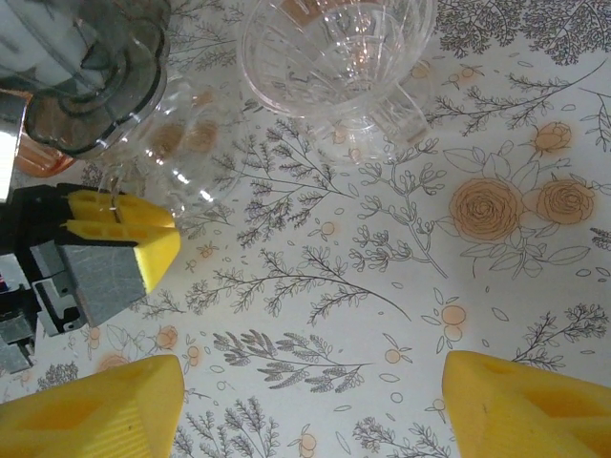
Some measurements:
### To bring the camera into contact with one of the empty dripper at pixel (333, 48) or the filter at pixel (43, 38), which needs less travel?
the filter

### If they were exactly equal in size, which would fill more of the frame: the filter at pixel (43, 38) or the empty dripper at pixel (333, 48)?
the filter

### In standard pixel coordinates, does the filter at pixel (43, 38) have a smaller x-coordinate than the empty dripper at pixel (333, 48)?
yes

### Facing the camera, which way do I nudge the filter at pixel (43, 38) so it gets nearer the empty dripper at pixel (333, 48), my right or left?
left

